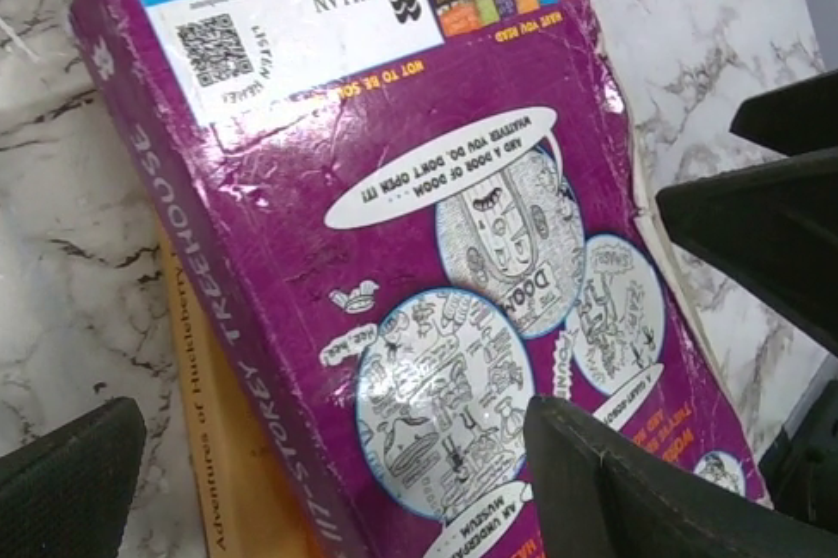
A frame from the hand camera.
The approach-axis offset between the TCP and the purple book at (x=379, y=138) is 2 inches.
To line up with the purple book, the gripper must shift right.
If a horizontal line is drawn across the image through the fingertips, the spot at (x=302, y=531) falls below it.
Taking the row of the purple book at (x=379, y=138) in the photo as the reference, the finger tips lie below it.
